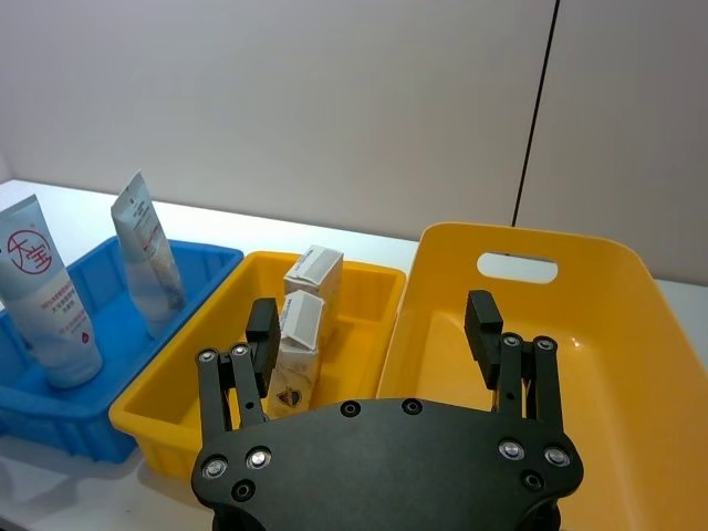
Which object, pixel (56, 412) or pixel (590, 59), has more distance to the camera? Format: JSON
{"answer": "pixel (590, 59)"}
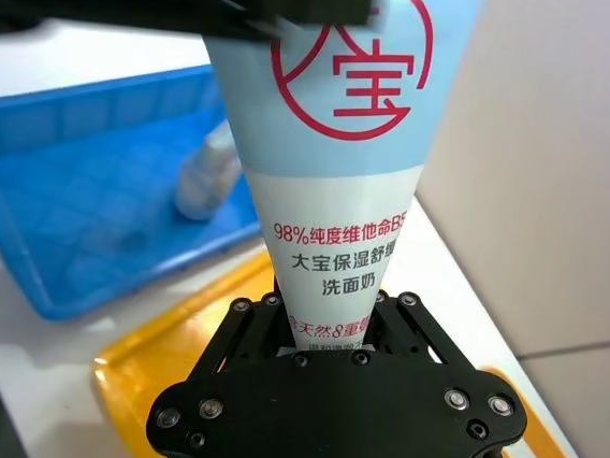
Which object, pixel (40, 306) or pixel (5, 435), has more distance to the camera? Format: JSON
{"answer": "pixel (5, 435)"}
